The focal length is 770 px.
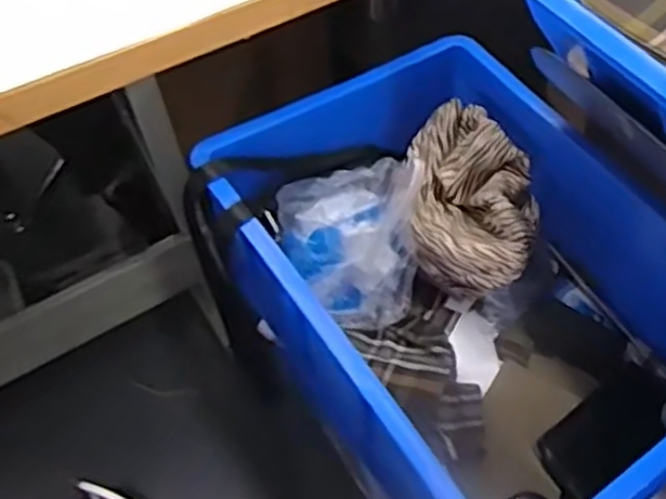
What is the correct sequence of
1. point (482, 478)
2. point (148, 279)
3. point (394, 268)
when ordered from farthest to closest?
point (148, 279) > point (394, 268) > point (482, 478)

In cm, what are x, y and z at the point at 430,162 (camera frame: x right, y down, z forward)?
(10.9, -9.6, 84.3)

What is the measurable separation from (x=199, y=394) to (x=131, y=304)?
231 mm

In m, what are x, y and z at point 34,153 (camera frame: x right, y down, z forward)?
(-0.512, -0.171, 1.419)

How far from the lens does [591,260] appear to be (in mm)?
835

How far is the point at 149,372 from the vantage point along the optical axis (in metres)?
1.271

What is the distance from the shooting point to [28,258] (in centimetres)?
138.5

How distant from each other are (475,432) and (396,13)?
87.4cm

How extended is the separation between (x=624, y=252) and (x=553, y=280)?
9.3 cm

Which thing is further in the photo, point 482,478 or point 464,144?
point 464,144

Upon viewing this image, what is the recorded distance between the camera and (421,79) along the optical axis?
0.895 m

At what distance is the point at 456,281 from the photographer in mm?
782

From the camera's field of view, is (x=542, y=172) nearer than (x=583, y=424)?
No

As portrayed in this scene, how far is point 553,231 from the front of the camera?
2.813ft

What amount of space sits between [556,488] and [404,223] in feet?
0.974

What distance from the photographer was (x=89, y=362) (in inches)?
48.69

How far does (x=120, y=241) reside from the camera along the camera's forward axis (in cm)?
140.0

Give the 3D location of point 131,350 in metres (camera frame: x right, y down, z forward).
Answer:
(-0.303, 0.153, 1.254)

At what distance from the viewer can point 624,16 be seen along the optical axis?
0.561 m

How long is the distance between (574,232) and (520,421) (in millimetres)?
222

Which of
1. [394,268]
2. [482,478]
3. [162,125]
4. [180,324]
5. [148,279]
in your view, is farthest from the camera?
[180,324]

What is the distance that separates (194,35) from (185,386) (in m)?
0.713

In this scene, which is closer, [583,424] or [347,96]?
[583,424]
